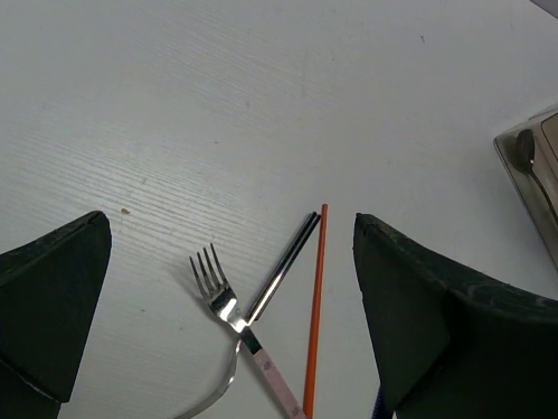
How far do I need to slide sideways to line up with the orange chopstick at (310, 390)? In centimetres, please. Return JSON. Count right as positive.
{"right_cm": 6.1}
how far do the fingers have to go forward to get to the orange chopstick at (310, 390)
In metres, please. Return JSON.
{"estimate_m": 0.012}
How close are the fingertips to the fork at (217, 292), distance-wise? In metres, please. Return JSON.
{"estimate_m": 0.227}
